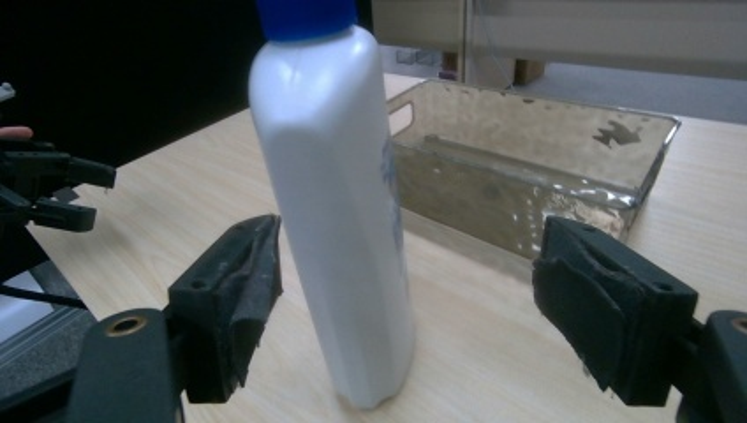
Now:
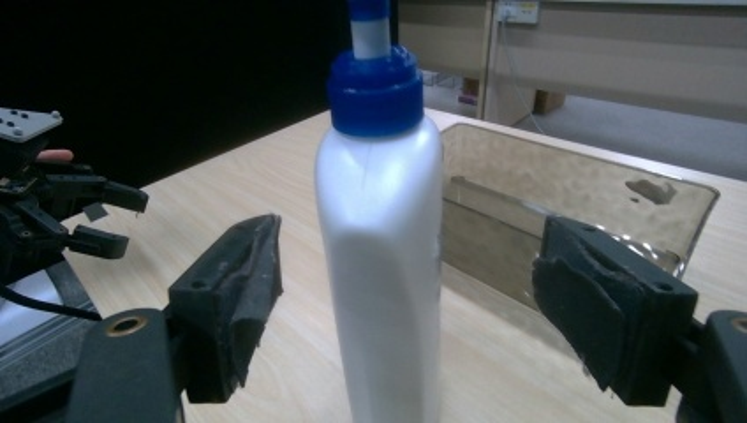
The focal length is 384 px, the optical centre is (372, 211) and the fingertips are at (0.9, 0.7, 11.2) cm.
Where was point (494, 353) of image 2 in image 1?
[467, 293]
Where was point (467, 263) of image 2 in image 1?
[440, 213]
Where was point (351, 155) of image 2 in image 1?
[281, 60]
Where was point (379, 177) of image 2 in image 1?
[310, 78]
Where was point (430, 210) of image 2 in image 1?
[370, 116]
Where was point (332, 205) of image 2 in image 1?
[263, 110]
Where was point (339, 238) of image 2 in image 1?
[271, 139]
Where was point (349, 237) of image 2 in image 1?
[280, 134]
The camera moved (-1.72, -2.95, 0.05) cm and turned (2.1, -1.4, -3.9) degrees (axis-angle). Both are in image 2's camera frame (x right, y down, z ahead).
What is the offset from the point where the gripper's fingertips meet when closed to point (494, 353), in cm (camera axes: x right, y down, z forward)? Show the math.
Same point in image 1: (467, 293)
Lens distortion: small
Corrected for the turn = (467, 293) rotated by (-2.1, 1.4, 3.9) degrees = (472, 315)
Shift in y = 315 - 353 = -38 px
Pixels from centre = 315 - 211 = 104 px
Depth = (focal length · move down - pixels from centre · move ahead) / shift = (384 · (-2.95) - 104 · 0.05) / (-38) = (-1132.8 - 5.2) / (-38) = -1138 / (-38) = 29.9 cm
Right of the camera = (x - centre x) · depth / focal length = (494 - 372) · 29.9 / 384 = 9.5 cm
Down from the camera = (y - centre y) · depth / focal length = (353 - 211) · 29.9 / 384 = 11.1 cm
Offset = (right, down, depth) - fingertips = (9.5, 11.1, 29.9) - (0.9, 0.7, 11.2) = (8.6, 10.4, 18.7) cm
Between the fingers? no
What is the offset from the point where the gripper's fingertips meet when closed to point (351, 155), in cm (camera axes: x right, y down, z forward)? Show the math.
Same point in image 1: (281, 60)
Lens distortion: small
Corrected for the turn = (281, 60) rotated by (-2.1, 1.4, 3.9) degrees = (302, 71)
Shift in y = 71 - 155 = -84 px
Pixels from centre = 71 - 211 = -140 px
Depth = (focal length · move down - pixels from centre · move ahead) / shift = (384 · (-2.95) - (-140) · 0.05) / (-84) = (-1132.8 - (-7)) / (-84) = -1125.8 / (-84) = 13.4 cm
Right of the camera = (x - centre x) · depth / focal length = (351 - 372) · 13.4 / 384 = -0.7 cm
Down from the camera = (y - centre y) · depth / focal length = (155 - 211) · 13.4 / 384 = -2.0 cm
Offset = (right, down, depth) - fingertips = (-0.7, -2.0, 13.4) - (0.9, 0.7, 11.2) = (-1.6, -2.7, 2.2) cm
Between the fingers? no
